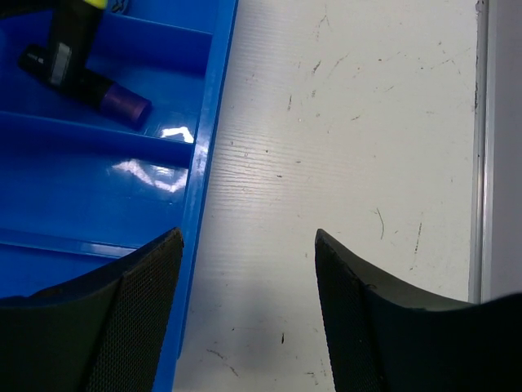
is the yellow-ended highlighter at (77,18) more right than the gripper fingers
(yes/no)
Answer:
No
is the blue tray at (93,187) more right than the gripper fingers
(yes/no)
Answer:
No
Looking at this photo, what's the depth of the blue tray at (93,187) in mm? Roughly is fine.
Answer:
262 mm
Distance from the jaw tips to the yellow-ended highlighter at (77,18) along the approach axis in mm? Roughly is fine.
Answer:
141 mm
